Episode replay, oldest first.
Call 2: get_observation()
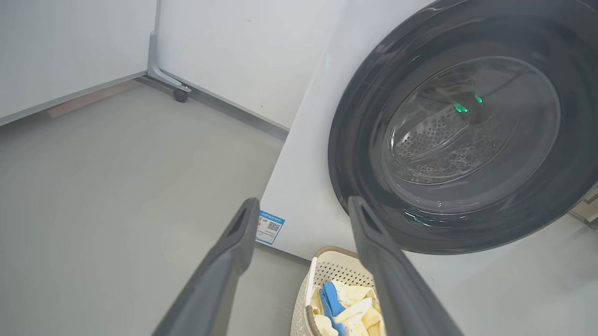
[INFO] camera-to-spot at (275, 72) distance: 91.4 cm
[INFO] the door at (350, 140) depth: 37.2 cm
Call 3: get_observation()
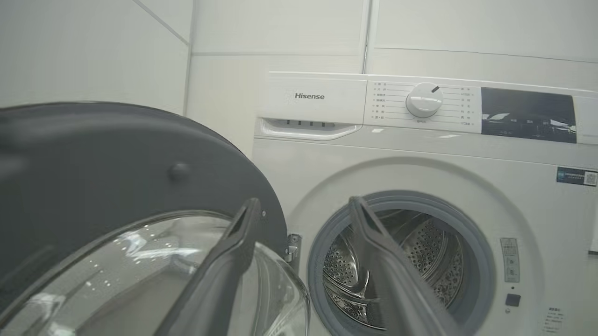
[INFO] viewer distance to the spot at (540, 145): 34.3 cm
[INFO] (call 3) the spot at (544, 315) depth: 34.4 cm
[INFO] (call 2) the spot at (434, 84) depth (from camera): 35.6 cm
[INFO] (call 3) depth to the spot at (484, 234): 36.5 cm
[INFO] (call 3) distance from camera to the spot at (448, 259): 40.0 cm
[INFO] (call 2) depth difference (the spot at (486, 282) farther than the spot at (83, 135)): 20.9 cm
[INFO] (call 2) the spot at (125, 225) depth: 50.5 cm
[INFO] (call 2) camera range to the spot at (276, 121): 103.2 cm
